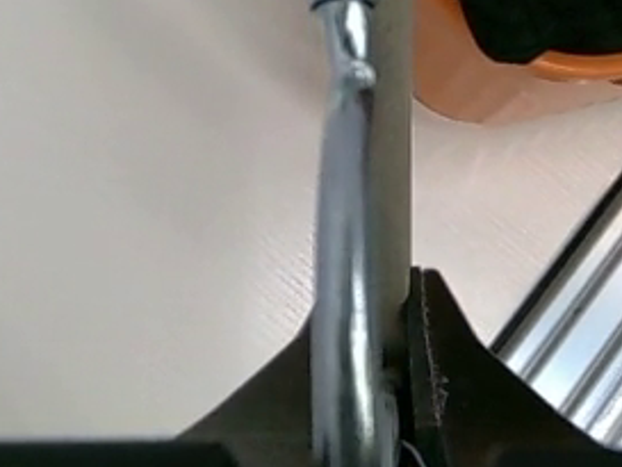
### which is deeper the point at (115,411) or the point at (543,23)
The point at (115,411) is deeper.

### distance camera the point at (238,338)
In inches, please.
It's about 18.7 inches away.

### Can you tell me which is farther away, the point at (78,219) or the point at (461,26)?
The point at (78,219) is further.

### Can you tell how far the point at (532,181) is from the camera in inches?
It's about 19.9 inches away.

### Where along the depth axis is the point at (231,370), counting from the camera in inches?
Estimated at 18.6 inches.

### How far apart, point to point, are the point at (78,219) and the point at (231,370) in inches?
Best guess: 4.4 inches.

